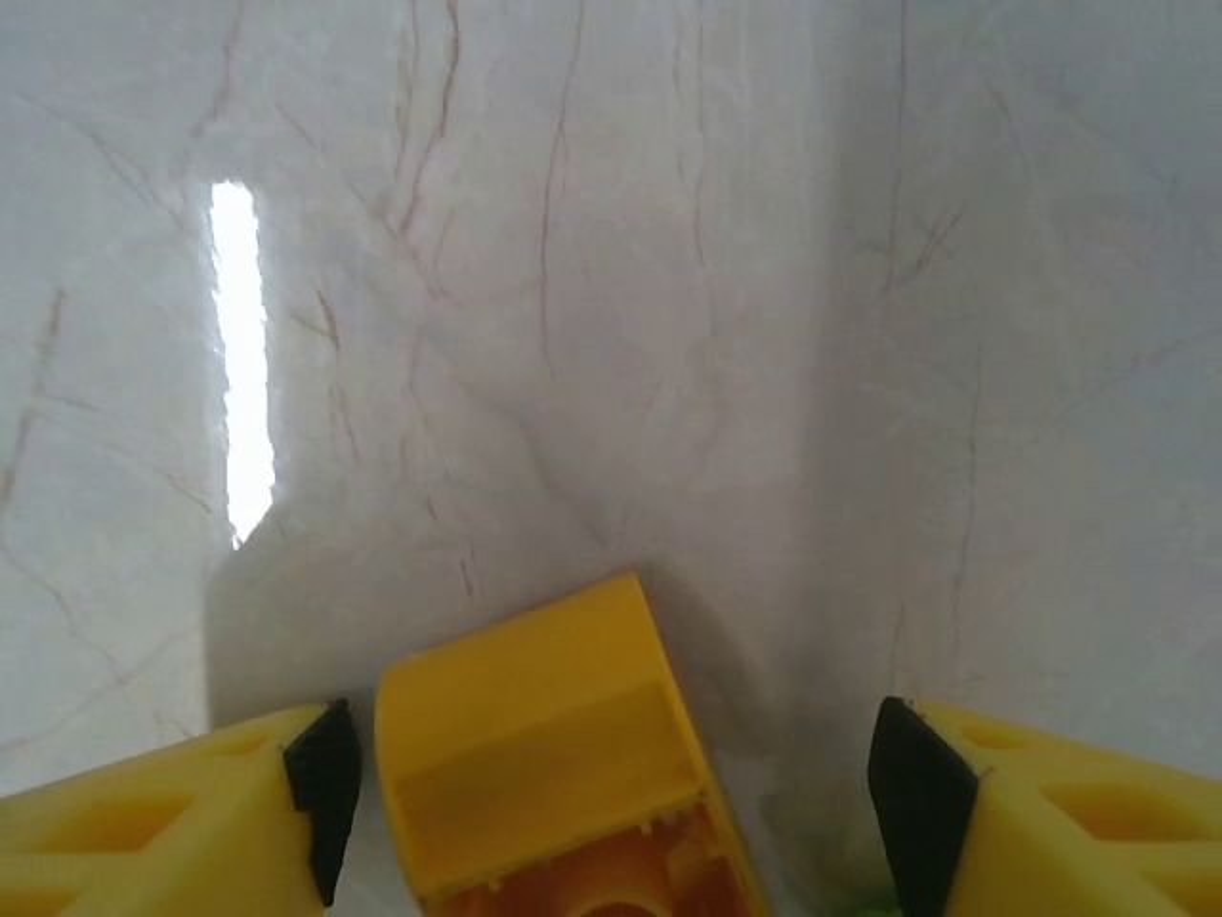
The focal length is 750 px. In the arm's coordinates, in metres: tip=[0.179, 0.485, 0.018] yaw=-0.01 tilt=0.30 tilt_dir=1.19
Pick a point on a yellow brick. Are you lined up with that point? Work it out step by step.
Yellow brick: at (526, 726)
Where the gripper would land: (614, 744)
Error right in the image ≈ -0.010 m
Error up in the image ≈ 0.011 m
Image right, in the arm's axes = (cos(yaw), sin(yaw)) = (cos(-0.01), sin(-0.01)) = (1.000, -0.010)
Image up, in the arm's axes = (-sin(yaw), cos(yaw)) = (0.010, 1.000)
Move = error right · image right + error up · image up = -0.010 · (1.000, -0.010) + 0.011 · (0.010, 1.000) = (-0.010, 0.011) m
New position = tip + move = (0.179, 0.485) + (-0.010, 0.011) = (0.169, 0.496) m
Distance to move = √((-0.010)² + 0.011²) = 0.015 m
Lined up (within 0.02 m)? 0.015 < 0.02, so yes
